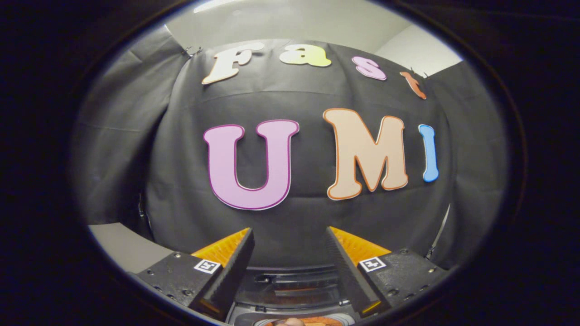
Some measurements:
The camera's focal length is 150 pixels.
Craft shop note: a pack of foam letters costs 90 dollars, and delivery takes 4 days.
For this image, determine the depth of pixel 198,139. Roughly is fine.
42 centimetres
Find the distance between pixel 404,122 and the camera. Roughly is fine.
44 centimetres
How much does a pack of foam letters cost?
A pack of foam letters costs 90 dollars.
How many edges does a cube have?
Twelve edges
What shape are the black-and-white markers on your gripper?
Square
The black cloth wall located at 290,217 — depth? Roughly is fine.
41 centimetres
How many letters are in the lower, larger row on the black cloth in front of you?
Three letters
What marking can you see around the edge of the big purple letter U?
It has a darker purple outline running around its edge.
